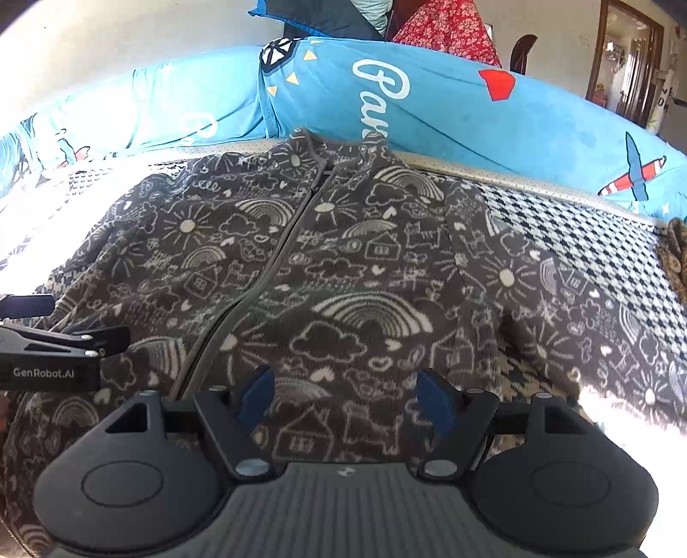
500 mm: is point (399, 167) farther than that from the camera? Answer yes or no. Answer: no
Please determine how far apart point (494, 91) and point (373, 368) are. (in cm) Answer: 42.4 cm
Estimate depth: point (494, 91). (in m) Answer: 0.353 m
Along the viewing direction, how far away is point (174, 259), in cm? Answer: 26.5 cm
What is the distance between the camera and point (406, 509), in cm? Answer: 4.6 cm
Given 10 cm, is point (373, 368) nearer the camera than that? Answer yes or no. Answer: no
